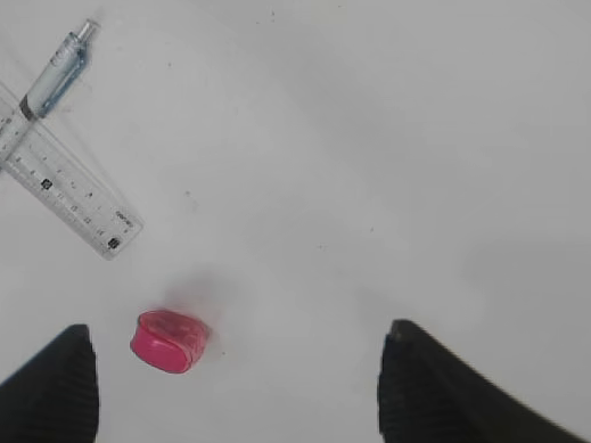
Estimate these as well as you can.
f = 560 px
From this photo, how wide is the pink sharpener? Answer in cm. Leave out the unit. 3.8
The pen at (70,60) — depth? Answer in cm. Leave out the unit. 30.4
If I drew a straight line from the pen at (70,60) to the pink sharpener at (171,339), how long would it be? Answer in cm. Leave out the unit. 16.0
